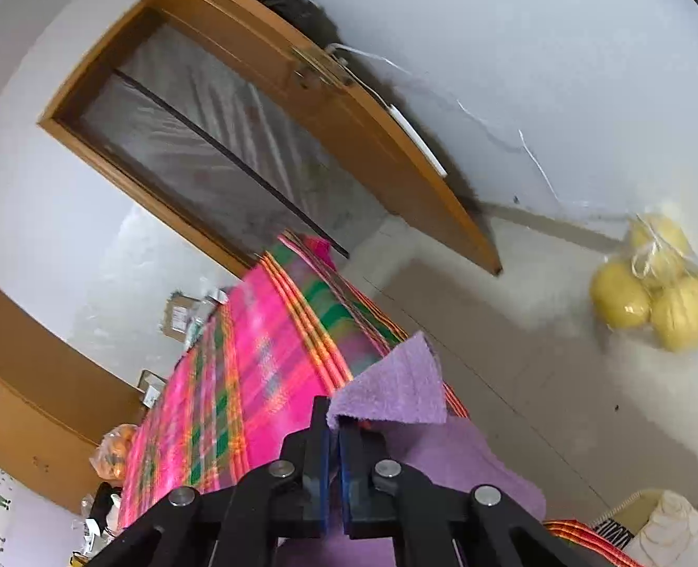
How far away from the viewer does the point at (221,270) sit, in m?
1.539m.
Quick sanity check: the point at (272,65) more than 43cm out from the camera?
Yep.
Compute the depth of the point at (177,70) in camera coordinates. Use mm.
1337mm.
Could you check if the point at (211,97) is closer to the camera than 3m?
Yep.
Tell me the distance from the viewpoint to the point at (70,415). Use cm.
98.4cm.
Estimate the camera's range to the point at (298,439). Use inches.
3.6in.
